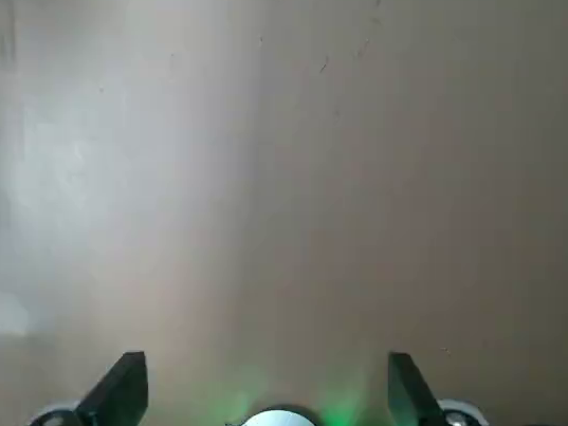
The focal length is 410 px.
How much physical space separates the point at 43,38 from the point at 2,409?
2.124ft

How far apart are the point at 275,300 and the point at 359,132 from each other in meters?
0.283

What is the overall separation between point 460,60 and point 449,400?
533 mm

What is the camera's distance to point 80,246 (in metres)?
0.627

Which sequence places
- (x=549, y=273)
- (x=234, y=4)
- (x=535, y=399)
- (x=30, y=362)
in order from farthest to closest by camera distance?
(x=30, y=362)
(x=535, y=399)
(x=549, y=273)
(x=234, y=4)

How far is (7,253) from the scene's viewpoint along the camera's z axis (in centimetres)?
63.9

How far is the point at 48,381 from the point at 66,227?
0.298 m

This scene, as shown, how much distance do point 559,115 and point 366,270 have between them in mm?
328

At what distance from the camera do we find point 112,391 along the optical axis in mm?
113

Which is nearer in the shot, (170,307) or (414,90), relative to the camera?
(414,90)

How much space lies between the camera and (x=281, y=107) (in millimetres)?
542

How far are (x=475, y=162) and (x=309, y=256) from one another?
0.265 metres

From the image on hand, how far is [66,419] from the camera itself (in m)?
0.098

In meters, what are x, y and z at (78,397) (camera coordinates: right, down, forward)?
(-0.361, 0.326, 0.722)

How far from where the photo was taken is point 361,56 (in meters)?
0.515

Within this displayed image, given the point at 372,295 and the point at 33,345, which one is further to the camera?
the point at 33,345

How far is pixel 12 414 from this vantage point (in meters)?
0.745

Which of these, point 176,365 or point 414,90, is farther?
point 176,365

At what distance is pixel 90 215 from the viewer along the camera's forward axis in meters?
0.609

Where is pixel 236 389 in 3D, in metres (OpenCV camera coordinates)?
(-0.080, 0.300, 0.693)

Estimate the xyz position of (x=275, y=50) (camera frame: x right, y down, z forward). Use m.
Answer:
(-0.011, -0.207, 0.520)

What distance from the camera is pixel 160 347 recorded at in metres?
0.676

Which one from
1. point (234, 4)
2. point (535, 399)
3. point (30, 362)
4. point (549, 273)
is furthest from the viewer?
point (30, 362)
